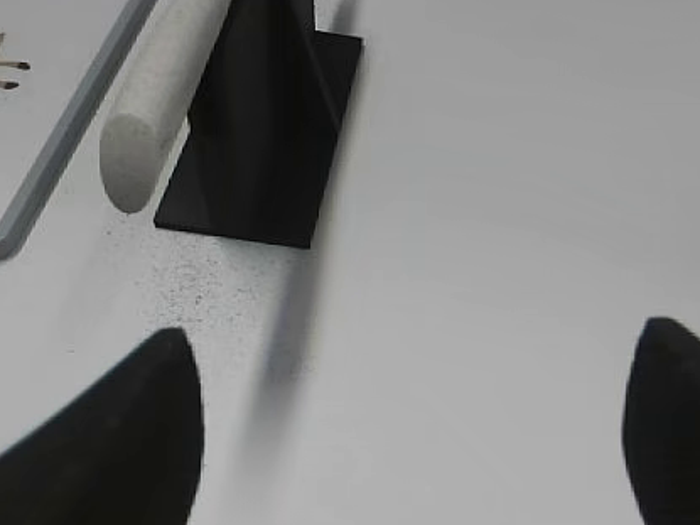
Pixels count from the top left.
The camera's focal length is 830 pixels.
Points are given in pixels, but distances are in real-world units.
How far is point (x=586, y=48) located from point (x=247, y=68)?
24.0 centimeters.
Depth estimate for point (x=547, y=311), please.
39.0 centimeters.
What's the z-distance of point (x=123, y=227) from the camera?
41.9 centimeters.
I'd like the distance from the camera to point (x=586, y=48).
49.3 centimeters.
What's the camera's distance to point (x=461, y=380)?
37.1 centimeters.
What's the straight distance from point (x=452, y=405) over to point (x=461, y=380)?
1.3 centimeters.
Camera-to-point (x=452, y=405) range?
36.5 centimeters.
